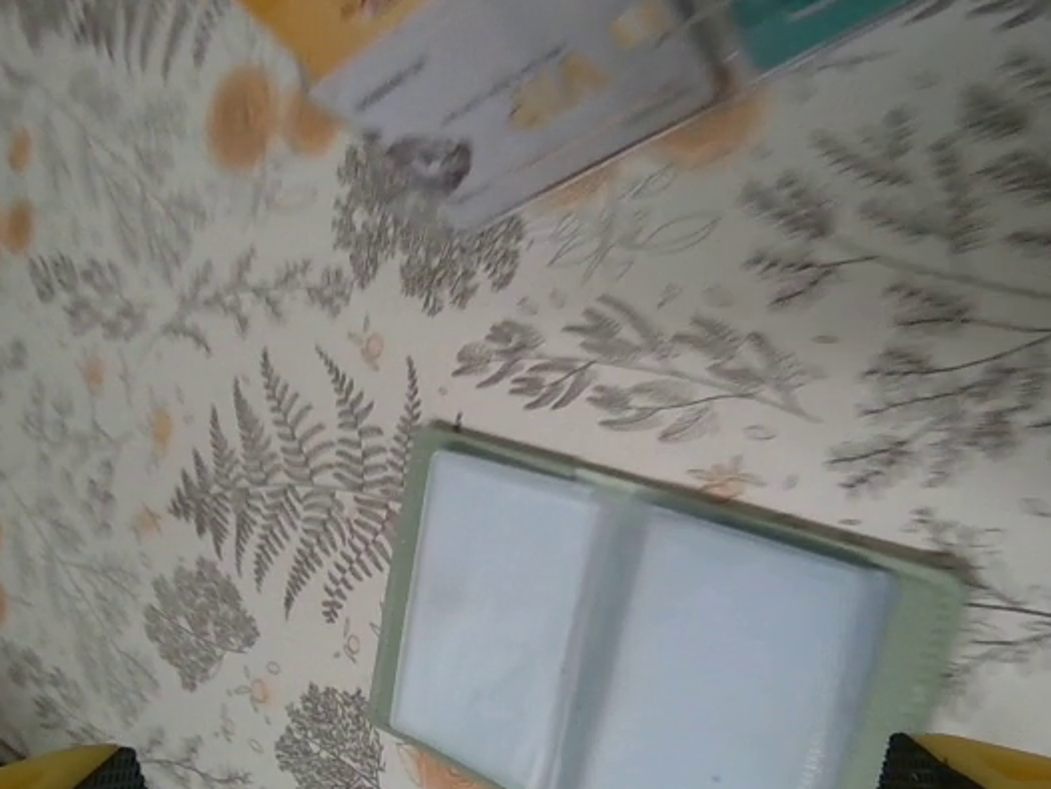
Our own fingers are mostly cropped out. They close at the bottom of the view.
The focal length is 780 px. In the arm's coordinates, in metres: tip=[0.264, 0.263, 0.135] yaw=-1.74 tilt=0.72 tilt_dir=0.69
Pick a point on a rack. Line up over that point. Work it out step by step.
Rack: at (718, 700)
Going straight down, the gripper lands at: (770, 626)
Error right in the image: about -0.014 m
Error up in the image: about -0.021 m
Image right, in the arm's axes = (cos(yaw), sin(yaw)) = (cos(-1.74), sin(-1.74)) = (-0.168, -0.986)
Image up, in the arm's axes = (-sin(yaw), cos(yaw)) = (0.986, -0.168)
Move = error right * image right + error up * image up = -0.014 * (-0.168, -0.986) + (-0.021) * (0.986, -0.168) = (-0.018, 0.017) m
Target = tip + move = (0.264, 0.263) + (-0.018, 0.017) = (0.246, 0.280) m
Length of the move = sqrt((-0.018)^2 + 0.017^2) = 0.025 m
Lined up to begin with (within 0.02 m)? 0.025 >= 0.02, so no
